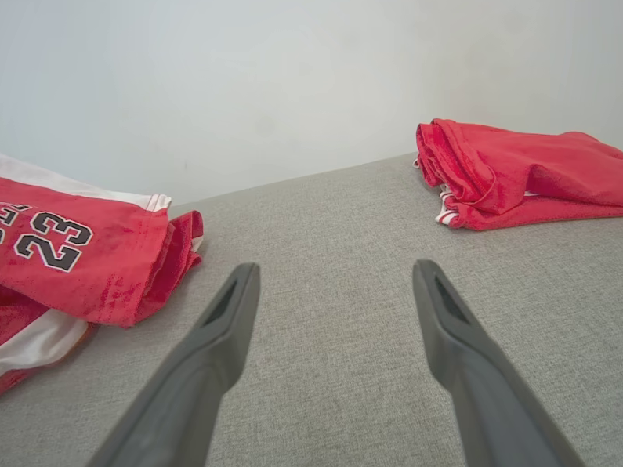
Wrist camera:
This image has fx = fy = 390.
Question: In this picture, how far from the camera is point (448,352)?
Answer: approximately 8.0 cm

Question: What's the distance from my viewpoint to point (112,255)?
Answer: approximately 26.3 cm

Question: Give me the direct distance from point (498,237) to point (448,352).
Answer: approximately 23.5 cm

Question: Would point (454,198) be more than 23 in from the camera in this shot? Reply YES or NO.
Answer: NO

